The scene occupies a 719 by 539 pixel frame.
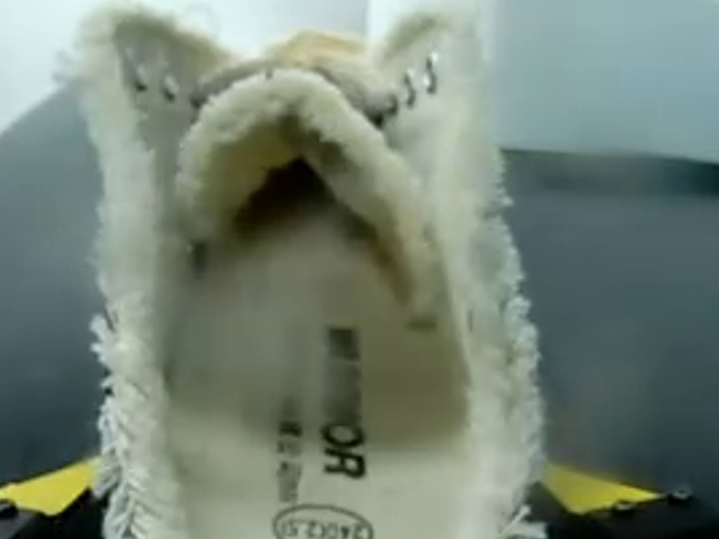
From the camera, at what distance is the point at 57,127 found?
0.40 metres

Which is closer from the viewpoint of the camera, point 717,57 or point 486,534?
point 486,534

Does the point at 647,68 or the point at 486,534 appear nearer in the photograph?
the point at 486,534

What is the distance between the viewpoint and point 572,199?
1.018ft

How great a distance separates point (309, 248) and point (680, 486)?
0.12 m

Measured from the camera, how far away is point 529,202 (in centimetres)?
30.0

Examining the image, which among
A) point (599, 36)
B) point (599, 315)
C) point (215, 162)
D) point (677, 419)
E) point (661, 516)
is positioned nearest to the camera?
point (661, 516)

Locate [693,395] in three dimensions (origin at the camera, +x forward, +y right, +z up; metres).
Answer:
(0.164, 0.113, -0.042)

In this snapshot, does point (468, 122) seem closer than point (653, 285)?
Yes

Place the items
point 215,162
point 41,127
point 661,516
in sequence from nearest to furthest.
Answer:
point 661,516 < point 215,162 < point 41,127

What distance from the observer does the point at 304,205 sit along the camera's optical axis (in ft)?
0.50

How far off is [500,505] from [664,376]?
0.407 ft

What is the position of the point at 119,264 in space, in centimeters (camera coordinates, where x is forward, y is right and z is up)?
(9.4, -4.2, 0.1)

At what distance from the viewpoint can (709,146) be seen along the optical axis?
41.9 cm

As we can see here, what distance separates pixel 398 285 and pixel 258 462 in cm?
5.4

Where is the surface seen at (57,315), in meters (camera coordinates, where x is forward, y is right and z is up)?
(0.179, -0.105, -0.016)

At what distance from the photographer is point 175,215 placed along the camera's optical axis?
0.404ft

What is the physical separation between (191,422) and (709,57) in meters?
0.46

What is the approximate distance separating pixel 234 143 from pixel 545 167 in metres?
0.28

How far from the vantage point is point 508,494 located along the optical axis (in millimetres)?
81

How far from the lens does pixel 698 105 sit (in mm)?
397

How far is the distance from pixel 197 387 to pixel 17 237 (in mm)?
170

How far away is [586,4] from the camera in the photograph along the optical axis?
340mm
